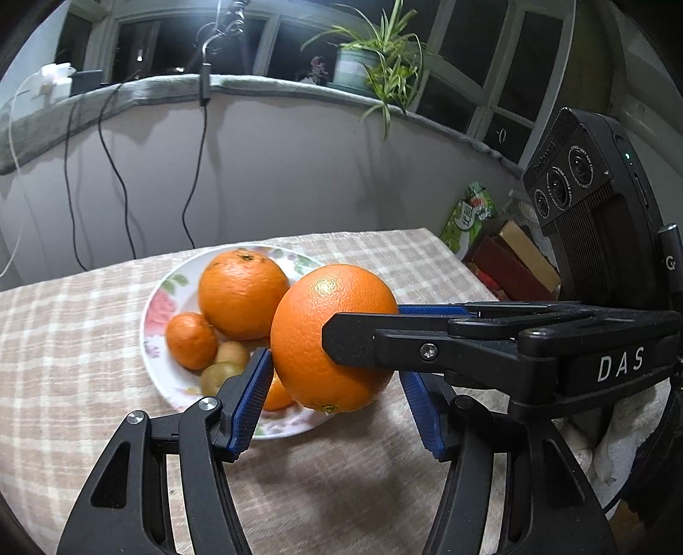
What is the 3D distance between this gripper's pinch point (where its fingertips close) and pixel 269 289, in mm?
75

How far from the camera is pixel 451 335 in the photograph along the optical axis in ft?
0.222

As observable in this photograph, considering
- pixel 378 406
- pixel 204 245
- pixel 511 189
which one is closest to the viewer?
pixel 378 406

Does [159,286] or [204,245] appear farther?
[204,245]

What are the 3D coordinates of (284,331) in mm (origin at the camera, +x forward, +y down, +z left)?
(110, 20, 22)

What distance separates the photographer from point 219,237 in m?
0.473

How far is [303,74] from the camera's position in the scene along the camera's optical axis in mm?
856

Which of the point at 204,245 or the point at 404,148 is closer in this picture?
the point at 204,245

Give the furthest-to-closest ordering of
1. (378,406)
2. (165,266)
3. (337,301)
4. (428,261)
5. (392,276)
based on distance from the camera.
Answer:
(428,261) > (392,276) > (165,266) > (378,406) > (337,301)

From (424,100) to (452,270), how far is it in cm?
144.6

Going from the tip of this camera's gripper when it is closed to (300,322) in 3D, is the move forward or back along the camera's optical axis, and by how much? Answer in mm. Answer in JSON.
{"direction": "back", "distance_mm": 24}

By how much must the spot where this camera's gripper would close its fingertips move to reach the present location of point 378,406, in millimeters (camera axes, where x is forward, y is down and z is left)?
(62, 63, -34)

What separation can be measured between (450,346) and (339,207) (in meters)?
0.538

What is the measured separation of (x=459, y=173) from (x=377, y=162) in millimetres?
314

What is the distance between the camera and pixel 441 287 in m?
0.339

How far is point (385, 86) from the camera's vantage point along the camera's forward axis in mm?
313

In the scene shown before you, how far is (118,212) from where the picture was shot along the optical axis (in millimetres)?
323

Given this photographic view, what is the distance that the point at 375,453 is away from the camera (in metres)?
0.160

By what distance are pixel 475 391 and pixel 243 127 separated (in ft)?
1.569

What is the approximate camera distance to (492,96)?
131.6cm

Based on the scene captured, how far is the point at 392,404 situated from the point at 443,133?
2.065ft

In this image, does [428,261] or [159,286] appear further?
[428,261]

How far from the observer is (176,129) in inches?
11.60

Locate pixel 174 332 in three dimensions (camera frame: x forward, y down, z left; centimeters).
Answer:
(14.5, 3.2, 10.5)

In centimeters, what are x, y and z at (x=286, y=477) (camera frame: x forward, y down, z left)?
(13.5, 12.6, 3.3)

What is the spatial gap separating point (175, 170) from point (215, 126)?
0.320 feet

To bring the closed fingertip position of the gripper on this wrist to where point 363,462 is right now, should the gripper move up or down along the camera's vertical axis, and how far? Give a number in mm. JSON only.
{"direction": "down", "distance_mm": 91}
